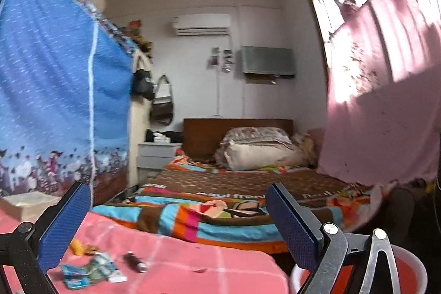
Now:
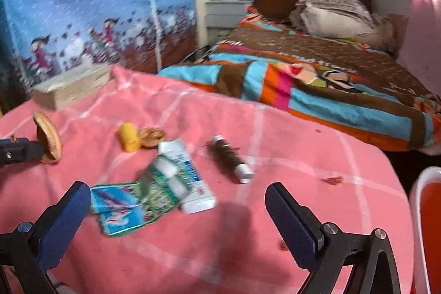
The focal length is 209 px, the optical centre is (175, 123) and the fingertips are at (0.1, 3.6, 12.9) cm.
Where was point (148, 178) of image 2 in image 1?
[91, 264]
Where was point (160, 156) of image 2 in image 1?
[97, 255]
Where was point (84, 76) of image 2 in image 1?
[42, 202]
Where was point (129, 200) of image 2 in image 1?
[82, 272]
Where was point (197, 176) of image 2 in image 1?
[116, 268]
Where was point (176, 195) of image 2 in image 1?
[106, 274]
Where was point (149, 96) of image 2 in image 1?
[87, 226]
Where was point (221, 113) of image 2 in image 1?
[133, 240]
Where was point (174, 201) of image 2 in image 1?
[105, 276]
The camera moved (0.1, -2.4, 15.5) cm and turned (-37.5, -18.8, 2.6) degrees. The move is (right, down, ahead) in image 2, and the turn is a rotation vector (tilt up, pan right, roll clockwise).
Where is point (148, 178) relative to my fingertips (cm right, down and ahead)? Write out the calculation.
Same point in image 1: (91, 264)
Lens distortion: too large to triangulate
Depth by eye ≈ 13.4 cm
Right of the camera ≈ -1.8 cm
Down from the camera ≈ 3.7 cm
From the fingertips = (right, down, depth) − fingertips = (-1.8, 3.7, 13.4) − (0.1, 3.6, 12.9) = (-1.9, 0.1, 0.5) cm
Between the fingers? yes
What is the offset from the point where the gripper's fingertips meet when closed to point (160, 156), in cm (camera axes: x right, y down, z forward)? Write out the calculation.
Same point in image 1: (97, 255)
Lens distortion: too large to triangulate
Depth by eye ≈ 13.9 cm
Right of the camera = (x − centre x) × depth / focal length = (160 − 175) × 13.9 / 209 = -1.0 cm
Down from the camera = (y − centre y) × depth / focal length = (156 − 123) × 13.9 / 209 = 2.2 cm
From the fingertips = (right, down, depth) − fingertips = (-1.0, 2.2, 13.9) − (0.1, 3.6, 12.9) = (-1.1, -1.4, 1.0) cm
Between the fingers? maybe
